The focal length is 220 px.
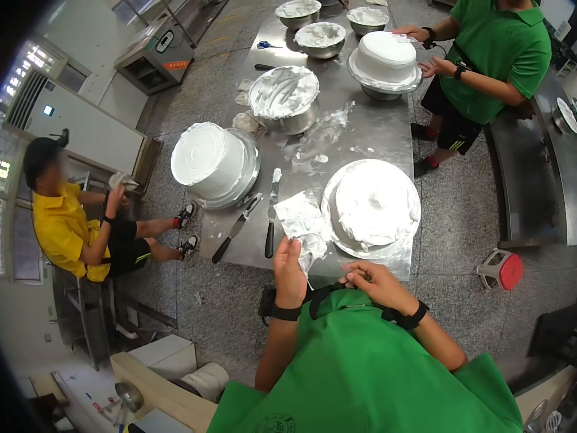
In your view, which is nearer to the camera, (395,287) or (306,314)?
(395,287)

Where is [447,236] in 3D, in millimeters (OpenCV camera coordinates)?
(1100, 139, 1252)

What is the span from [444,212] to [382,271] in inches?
50.08

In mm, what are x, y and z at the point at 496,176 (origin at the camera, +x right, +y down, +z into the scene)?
(1630, -333, 1152)

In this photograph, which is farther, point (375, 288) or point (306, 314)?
point (306, 314)

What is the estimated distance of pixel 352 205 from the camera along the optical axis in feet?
1.670

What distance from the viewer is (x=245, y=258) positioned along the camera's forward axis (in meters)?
0.775

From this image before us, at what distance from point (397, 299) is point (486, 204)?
1.537m

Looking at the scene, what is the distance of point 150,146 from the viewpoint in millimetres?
1790

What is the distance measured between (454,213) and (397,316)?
1306 mm

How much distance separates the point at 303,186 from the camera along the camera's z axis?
2.499ft

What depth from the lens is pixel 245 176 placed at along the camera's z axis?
0.677m

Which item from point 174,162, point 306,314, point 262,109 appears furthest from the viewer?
point 262,109

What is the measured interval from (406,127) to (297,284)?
0.699m

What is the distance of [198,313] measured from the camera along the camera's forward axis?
1542 mm

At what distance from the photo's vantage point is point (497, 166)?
1.118m

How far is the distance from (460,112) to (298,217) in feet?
3.009

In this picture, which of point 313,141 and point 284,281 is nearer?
point 284,281

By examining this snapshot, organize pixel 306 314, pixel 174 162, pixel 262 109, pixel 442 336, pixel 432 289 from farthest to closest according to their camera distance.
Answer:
pixel 432 289, pixel 262 109, pixel 174 162, pixel 306 314, pixel 442 336

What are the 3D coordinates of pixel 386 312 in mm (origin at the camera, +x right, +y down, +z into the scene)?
(209, 209, 413)

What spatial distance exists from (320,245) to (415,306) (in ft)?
0.736

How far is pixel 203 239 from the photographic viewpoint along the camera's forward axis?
825 mm

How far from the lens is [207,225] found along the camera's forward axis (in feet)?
2.705
